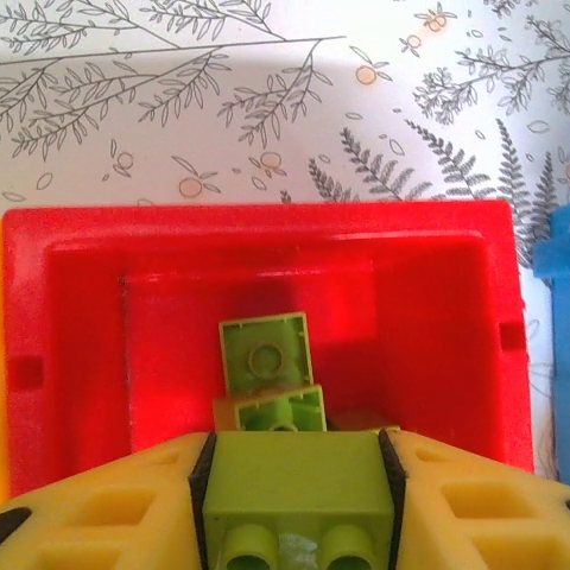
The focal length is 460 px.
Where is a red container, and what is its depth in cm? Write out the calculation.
Position in the image: (260, 219)
Edges: (6, 352), (524, 327)
Apparent span = sqrt((524 - 6)^2 + (352 - 327)^2) = 519 px
True span: about 12.0 cm
Distance from the camera = focal length * true span / apparent span = 460 * 12.0 / 519 = 10.6 cm
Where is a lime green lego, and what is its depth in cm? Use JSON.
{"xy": [298, 475], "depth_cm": 7.8}
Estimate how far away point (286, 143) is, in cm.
18.9
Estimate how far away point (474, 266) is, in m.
0.121
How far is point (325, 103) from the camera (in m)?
0.192
